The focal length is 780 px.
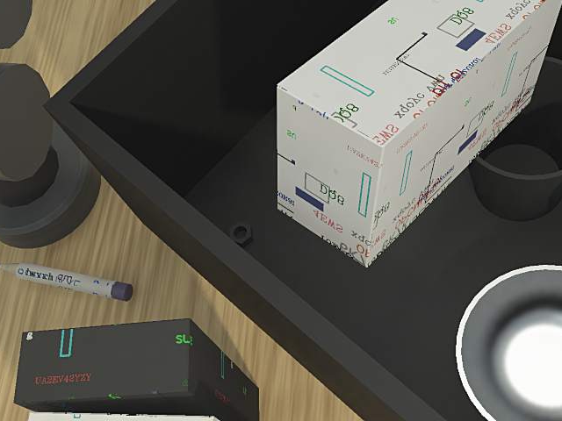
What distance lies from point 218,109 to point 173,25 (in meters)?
0.10

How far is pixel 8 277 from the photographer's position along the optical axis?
61.4 centimetres

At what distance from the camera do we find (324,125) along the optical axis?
0.35m

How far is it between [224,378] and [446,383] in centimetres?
15.5

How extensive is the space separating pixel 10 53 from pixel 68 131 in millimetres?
296

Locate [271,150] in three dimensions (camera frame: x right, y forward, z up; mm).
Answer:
(-7, 613, 47)

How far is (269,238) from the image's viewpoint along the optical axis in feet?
1.91

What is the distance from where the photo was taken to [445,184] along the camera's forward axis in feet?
1.43

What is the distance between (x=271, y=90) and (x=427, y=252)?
17.8 centimetres

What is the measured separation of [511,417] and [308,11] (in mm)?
321

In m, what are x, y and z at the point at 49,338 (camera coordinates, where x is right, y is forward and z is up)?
(-0.120, 0.403, -0.066)

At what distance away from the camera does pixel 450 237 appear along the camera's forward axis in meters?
0.55

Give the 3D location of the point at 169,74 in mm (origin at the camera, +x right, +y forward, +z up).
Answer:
(-73, 511, 89)

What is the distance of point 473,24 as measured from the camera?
1.283ft

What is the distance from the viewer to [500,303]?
1.670 feet

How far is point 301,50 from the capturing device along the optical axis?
0.61 meters

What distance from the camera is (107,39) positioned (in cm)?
70.0
